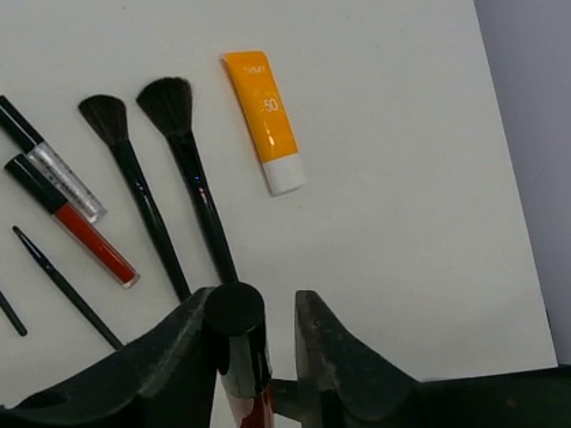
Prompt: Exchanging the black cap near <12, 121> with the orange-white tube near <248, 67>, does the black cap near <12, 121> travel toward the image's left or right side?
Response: right

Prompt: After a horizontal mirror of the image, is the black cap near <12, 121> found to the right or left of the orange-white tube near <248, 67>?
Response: right

